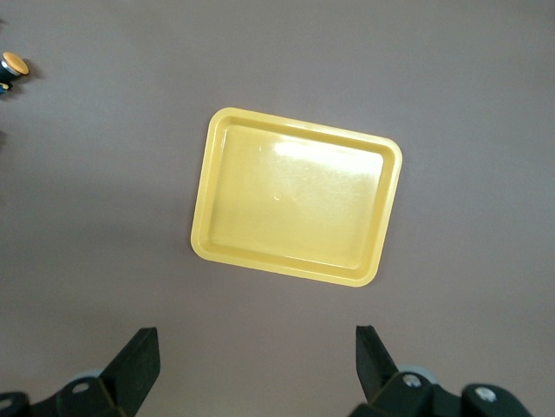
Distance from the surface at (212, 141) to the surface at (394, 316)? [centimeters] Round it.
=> approx 46 cm
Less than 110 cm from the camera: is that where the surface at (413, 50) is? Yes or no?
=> Yes.
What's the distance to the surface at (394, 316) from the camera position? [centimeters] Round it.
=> 63 cm, roughly.
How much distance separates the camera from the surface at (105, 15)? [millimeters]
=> It's roughly 566 mm from the lens.
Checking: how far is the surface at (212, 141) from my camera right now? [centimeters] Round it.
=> The surface at (212, 141) sits about 56 cm away.
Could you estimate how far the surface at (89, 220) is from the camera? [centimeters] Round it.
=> It's roughly 61 cm from the lens.
